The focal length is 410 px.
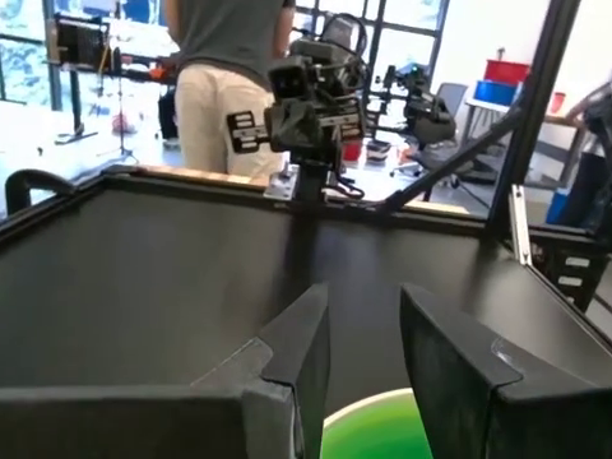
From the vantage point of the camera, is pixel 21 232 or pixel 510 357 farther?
pixel 21 232

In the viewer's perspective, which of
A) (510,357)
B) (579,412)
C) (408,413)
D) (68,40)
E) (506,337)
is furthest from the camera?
(68,40)

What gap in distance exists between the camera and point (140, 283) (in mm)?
455

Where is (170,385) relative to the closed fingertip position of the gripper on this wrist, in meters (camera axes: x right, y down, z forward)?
(-0.120, 0.100, 0.212)

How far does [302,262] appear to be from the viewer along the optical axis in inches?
22.22

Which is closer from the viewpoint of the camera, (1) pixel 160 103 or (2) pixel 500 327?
(2) pixel 500 327

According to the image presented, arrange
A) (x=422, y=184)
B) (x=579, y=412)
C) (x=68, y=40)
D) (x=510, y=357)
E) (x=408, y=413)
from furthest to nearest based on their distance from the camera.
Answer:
(x=68, y=40), (x=422, y=184), (x=408, y=413), (x=510, y=357), (x=579, y=412)

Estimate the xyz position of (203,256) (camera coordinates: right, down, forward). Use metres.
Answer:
(-0.131, 0.035, 0.535)

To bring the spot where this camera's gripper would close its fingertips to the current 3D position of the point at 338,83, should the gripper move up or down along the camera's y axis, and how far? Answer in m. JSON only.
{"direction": "up", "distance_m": 0.212}

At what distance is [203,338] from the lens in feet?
1.25

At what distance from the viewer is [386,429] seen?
204mm

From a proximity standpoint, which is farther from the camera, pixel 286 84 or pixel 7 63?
pixel 7 63

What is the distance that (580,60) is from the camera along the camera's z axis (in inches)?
116.12

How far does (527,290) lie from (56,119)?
3.52 meters

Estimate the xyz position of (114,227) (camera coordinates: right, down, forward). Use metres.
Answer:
(-0.263, -0.002, 0.580)

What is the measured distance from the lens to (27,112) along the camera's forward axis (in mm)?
3114

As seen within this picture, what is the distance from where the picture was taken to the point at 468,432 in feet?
0.21

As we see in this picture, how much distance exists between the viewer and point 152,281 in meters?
0.46

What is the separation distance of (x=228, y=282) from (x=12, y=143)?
2.95 m

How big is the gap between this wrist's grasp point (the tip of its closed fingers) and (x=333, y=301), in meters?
0.37

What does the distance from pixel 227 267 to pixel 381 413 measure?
0.35 metres

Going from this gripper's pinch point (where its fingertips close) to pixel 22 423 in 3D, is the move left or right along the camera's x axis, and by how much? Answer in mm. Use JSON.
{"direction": "left", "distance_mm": 41}

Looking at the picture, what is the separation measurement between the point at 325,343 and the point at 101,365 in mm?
306

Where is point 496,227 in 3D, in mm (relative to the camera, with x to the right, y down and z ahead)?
(347, -3, 734)

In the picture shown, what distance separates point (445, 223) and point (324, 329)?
2.369 feet

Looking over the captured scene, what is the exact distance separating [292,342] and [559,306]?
592 mm

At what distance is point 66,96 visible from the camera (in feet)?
10.36
